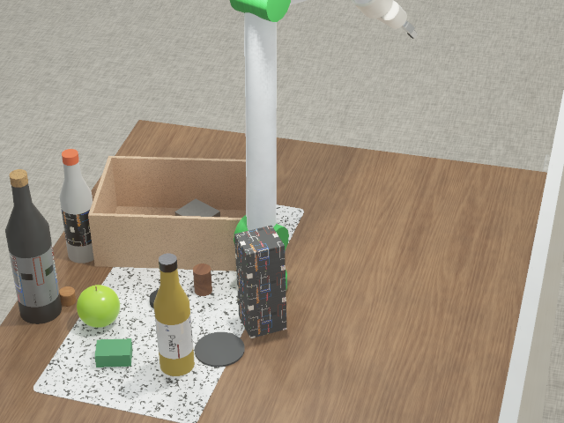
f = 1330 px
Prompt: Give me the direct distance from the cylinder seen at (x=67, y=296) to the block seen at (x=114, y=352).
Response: About 0.2 m

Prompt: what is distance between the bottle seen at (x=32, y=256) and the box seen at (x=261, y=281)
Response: About 0.4 m

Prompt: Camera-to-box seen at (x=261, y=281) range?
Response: About 2.3 m

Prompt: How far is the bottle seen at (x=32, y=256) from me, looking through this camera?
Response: About 2.3 m

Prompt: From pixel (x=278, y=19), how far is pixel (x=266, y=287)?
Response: About 0.5 m

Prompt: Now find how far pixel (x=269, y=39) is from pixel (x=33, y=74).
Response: About 2.6 m

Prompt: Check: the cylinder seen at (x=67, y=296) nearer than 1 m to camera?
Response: Nope

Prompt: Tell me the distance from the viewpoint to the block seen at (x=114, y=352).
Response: About 2.3 m

